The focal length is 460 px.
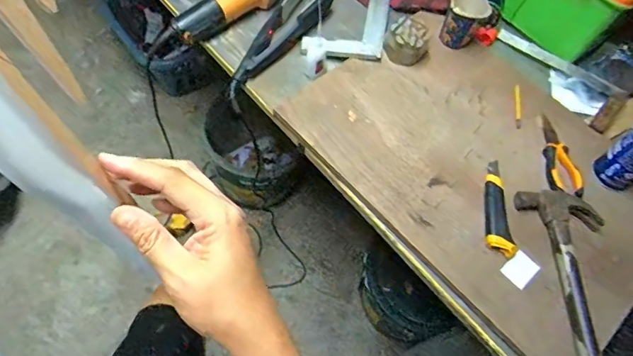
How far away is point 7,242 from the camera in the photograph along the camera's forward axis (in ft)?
4.470

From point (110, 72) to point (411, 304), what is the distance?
1364 millimetres

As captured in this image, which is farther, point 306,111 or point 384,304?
point 384,304

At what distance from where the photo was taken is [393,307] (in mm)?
1245

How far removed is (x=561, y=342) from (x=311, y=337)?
856 mm

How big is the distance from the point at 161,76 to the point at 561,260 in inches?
51.71

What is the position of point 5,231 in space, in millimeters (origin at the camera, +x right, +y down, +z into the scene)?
(-933, 160, 1371)

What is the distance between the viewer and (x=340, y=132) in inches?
30.07

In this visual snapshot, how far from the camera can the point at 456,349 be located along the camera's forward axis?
1011 millimetres

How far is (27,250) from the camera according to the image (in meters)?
1.365

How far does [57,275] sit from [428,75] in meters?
1.194

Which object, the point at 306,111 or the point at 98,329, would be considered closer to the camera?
the point at 306,111

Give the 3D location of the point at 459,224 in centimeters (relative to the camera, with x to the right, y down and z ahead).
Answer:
(21.6, 7.0, 69.3)

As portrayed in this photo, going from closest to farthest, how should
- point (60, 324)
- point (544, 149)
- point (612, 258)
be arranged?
point (612, 258)
point (544, 149)
point (60, 324)

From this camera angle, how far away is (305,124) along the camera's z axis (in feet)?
2.506

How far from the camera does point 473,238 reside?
26.75 inches

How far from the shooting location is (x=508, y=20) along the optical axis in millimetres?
907

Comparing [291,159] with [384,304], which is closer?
[384,304]

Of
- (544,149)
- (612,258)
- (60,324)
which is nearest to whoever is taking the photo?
(612,258)

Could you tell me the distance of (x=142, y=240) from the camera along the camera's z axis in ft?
1.012

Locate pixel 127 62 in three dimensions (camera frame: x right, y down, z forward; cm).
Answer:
(-70.4, -43.0, 170.0)

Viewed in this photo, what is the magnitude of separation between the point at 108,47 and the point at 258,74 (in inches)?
46.44

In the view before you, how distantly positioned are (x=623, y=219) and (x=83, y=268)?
136.0 cm
